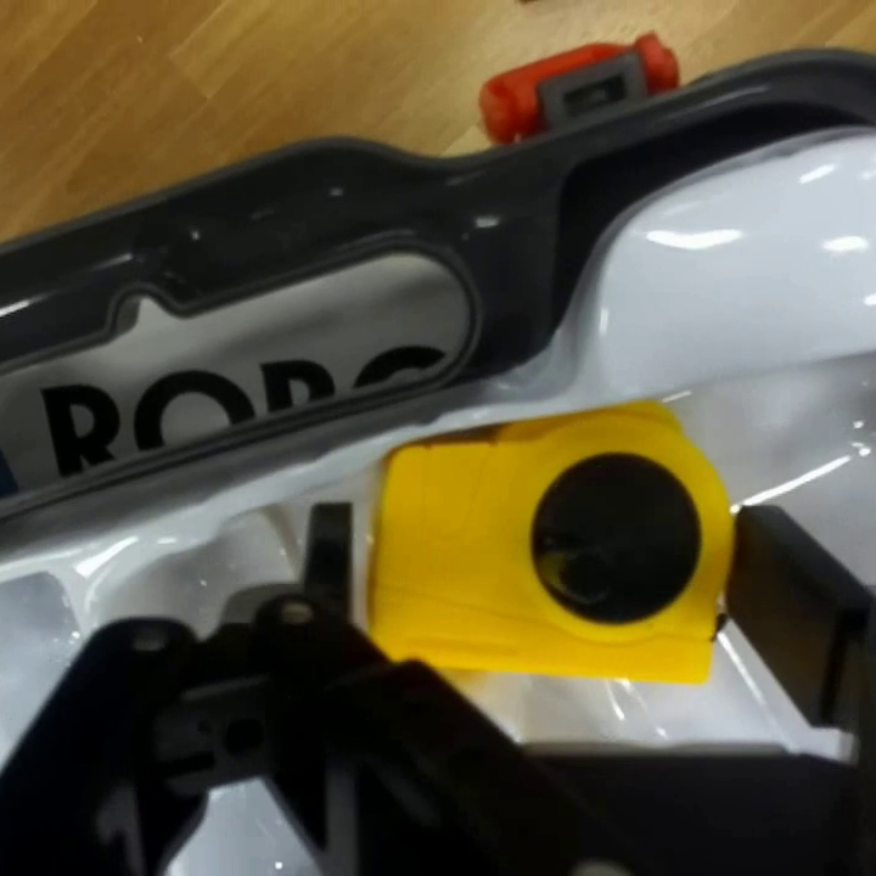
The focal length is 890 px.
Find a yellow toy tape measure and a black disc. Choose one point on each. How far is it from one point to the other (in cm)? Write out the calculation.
Yellow toy tape measure: at (552, 551), depth ≈ 16.1 cm
Black disc: at (617, 524), depth ≈ 16.0 cm
Difference in the image plane ≈ 1.2 cm
Depth difference = 16.1 - 16.0 = 0.1 cm
Distance = √(difference in the image plane² + depth difference²) = √(1.2² + 0.1²) = 1.2 cm
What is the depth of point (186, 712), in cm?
10.9
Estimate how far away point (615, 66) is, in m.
0.149
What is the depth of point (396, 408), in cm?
16.5
